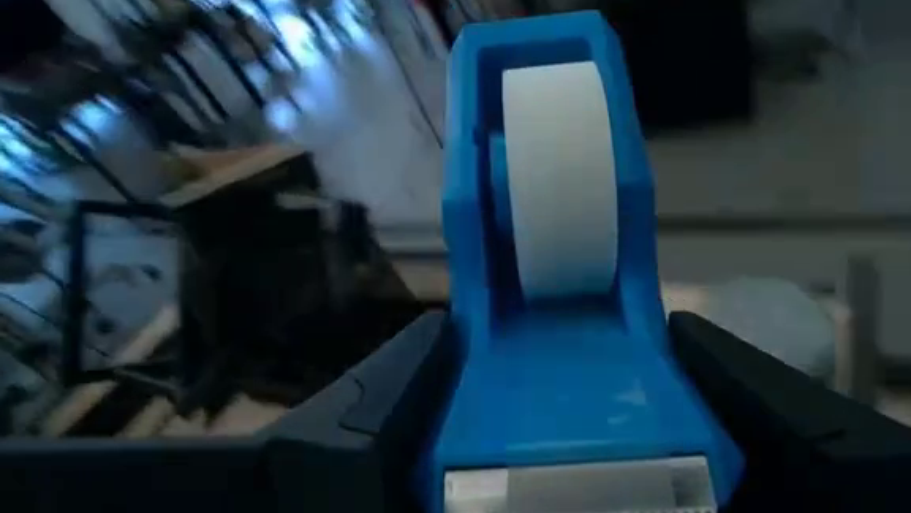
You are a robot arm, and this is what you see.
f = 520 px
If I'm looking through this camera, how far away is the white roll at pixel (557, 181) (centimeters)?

about 9.3 cm

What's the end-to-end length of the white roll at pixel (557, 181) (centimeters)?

about 4.4 cm

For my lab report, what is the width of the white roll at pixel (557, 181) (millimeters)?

about 19 mm

